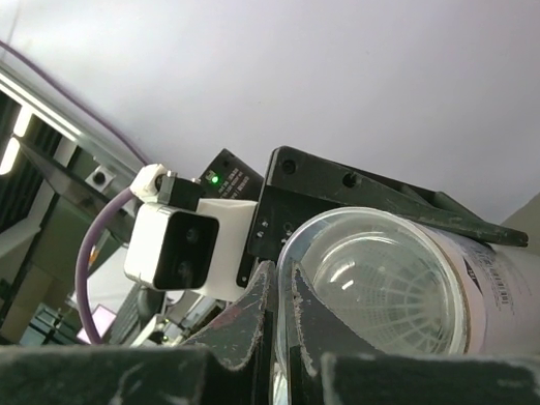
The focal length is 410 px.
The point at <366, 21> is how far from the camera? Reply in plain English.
58.7 cm, roughly.

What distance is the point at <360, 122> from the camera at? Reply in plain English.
65.8 cm from the camera.

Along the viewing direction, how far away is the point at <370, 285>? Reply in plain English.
The depth is 15.2 cm.

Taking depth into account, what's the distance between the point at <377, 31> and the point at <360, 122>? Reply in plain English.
Estimated: 13.8 cm.

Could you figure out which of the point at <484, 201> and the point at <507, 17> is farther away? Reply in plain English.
The point at <484, 201> is further.

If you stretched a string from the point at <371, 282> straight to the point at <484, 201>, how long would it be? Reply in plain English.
Best guess: 61.3 cm.

